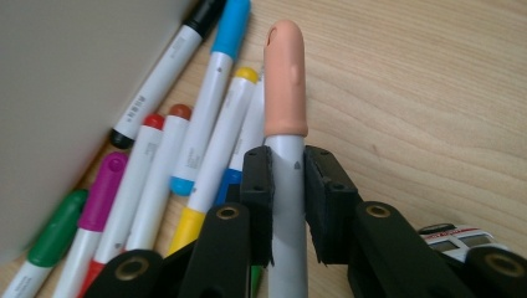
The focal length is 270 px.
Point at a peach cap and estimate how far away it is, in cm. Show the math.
Position in the image: (285, 81)
Edges: (285, 20), (285, 134)
Span in the image = 134 - 20 = 114 px
True span ≈ 4.2 cm
Distance = focal length * true span / span in the image = 270 * 4.2 / 114 = 9.9 cm
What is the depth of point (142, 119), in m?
0.166
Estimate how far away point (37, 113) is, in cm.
12.4
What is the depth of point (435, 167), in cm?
14.6
